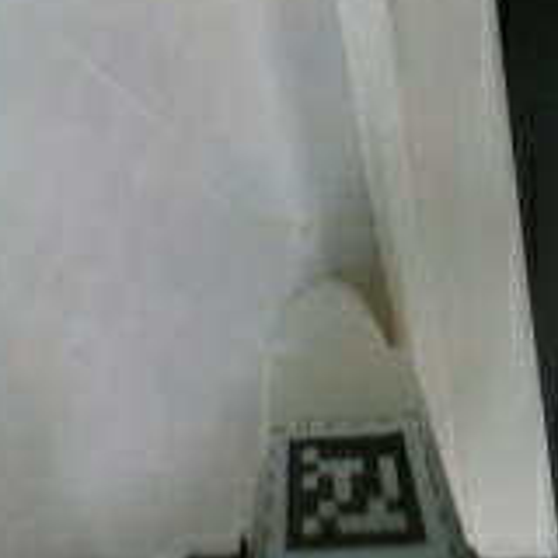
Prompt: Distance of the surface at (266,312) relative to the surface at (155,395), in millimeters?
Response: 32

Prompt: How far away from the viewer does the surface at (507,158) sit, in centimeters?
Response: 12

